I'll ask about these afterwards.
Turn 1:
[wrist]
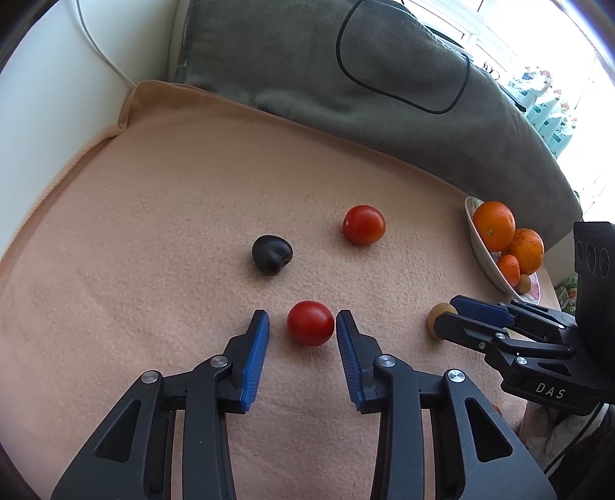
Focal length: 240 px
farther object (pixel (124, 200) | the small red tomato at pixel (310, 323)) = pixel (124, 200)
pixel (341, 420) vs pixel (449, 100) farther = pixel (449, 100)
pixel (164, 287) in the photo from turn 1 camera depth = 0.113 metres
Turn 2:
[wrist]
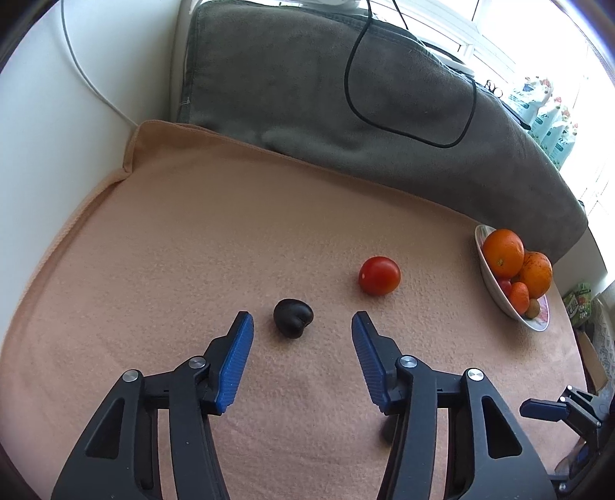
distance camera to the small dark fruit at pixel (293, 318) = 0.133 metres
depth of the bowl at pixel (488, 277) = 0.207 metres
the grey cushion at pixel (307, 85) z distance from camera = 0.203 metres
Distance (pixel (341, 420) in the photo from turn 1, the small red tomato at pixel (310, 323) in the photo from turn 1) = 0.056 metres
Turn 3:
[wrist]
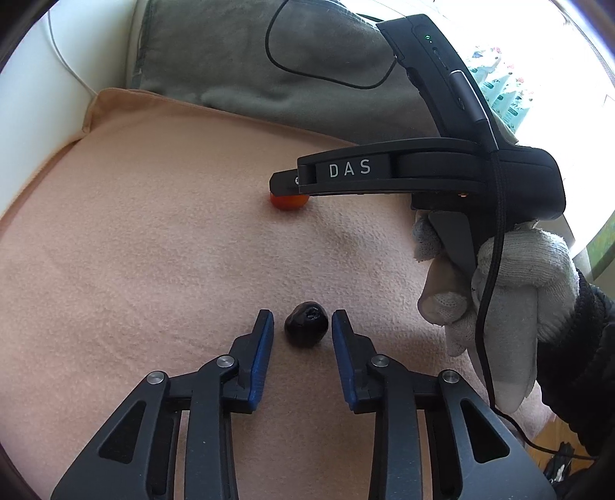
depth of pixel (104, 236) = 0.116 metres
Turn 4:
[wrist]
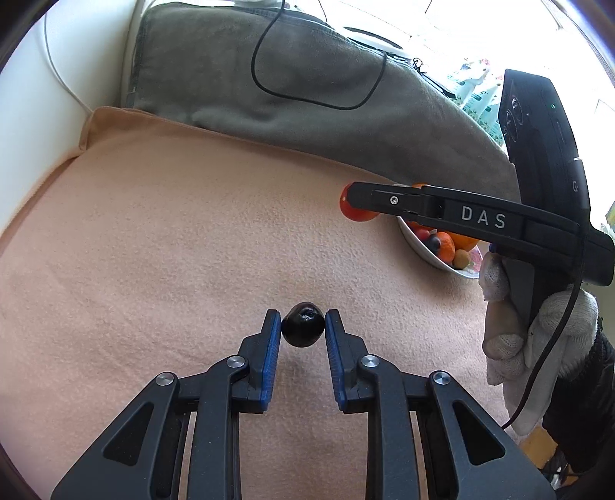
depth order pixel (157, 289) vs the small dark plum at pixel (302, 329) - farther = pixel (157, 289)
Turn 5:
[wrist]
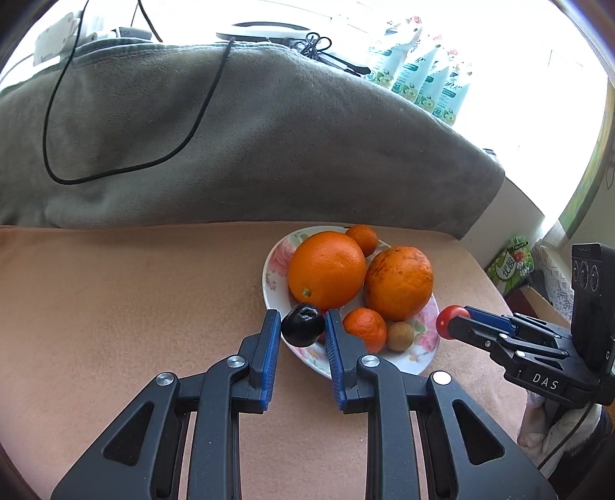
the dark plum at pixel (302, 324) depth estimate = 0.111 metres
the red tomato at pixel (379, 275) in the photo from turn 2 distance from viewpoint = 0.168 metres
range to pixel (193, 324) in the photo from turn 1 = 0.108 metres
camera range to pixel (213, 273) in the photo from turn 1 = 0.129 metres
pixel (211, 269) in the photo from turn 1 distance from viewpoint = 0.130 metres
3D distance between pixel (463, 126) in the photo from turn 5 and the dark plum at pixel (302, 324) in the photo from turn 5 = 0.618 metres
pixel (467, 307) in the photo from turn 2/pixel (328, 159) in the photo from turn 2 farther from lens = pixel (328, 159) in the photo from turn 2
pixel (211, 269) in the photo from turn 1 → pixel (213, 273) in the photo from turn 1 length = 0.003 metres
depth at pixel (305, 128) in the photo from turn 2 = 0.243 metres
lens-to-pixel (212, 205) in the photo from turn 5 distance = 0.208 metres
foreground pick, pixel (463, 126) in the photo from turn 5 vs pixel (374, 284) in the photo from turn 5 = pixel (374, 284) in the photo from turn 5
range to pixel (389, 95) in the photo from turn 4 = 0.247 metres
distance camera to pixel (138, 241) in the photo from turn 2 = 0.151 metres
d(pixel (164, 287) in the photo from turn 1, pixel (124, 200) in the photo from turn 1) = 0.083 metres
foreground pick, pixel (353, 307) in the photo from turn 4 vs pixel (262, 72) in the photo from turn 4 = pixel (353, 307) in the photo from turn 4
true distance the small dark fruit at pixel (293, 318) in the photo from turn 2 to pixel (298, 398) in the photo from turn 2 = 0.047 metres
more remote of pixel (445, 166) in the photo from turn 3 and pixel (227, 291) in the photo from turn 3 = pixel (227, 291) in the photo from turn 3
